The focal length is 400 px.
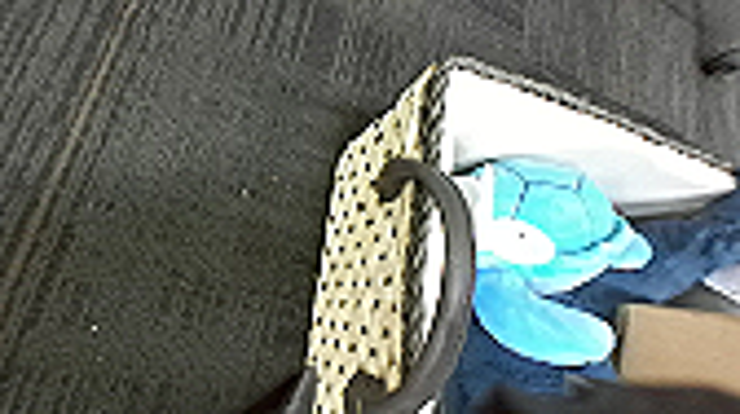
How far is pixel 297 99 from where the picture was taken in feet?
1.26

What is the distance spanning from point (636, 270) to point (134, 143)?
443 millimetres

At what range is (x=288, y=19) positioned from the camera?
0.40 metres

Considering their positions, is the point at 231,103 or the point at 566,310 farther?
the point at 231,103

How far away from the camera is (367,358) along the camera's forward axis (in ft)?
0.77

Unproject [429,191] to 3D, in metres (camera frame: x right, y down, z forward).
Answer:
(0.030, -0.012, 0.182)

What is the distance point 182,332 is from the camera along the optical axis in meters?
0.30

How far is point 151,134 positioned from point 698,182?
46.5 cm

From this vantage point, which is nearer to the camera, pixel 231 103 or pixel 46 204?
pixel 46 204

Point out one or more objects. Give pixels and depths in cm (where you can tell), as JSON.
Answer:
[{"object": "dark loop handle", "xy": [447, 266]}, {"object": "light blue plush toy", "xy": [539, 244], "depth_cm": 27.3}, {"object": "basket", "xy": [363, 275], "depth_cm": 26.7}]

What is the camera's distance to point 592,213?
0.967ft

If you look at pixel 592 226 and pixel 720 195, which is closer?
pixel 592 226

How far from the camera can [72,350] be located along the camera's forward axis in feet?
0.90

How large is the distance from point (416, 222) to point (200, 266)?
0.632 ft

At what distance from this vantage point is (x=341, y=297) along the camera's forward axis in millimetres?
293

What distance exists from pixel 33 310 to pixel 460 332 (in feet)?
0.96

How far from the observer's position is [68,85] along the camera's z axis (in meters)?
0.31

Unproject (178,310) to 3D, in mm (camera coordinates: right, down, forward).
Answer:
(-145, 72, 306)
